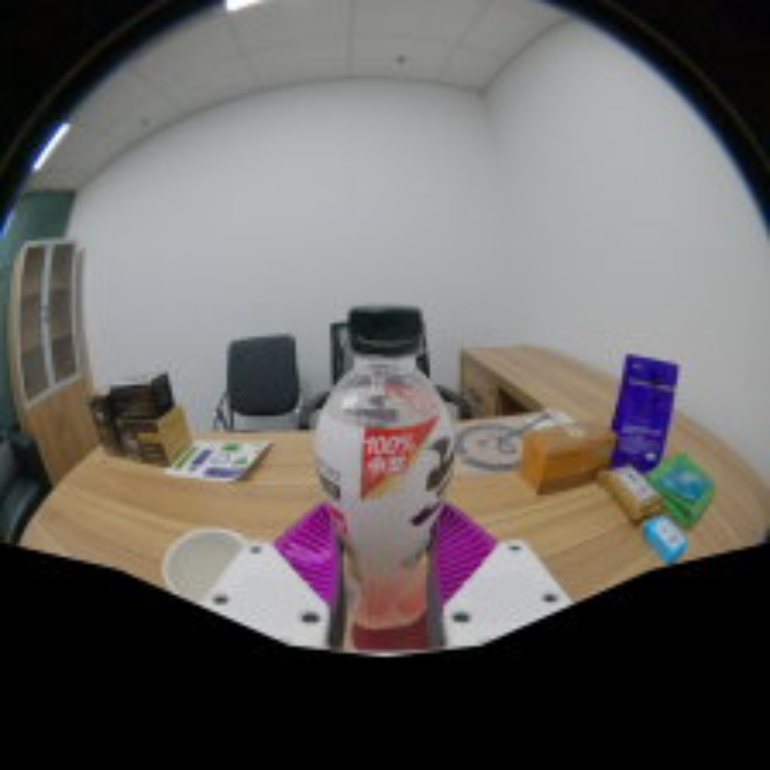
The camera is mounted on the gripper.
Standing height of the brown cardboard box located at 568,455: 3.0 inches
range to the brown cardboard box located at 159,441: 17.0 inches
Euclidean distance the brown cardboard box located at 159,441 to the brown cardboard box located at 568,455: 26.7 inches
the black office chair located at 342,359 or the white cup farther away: the black office chair
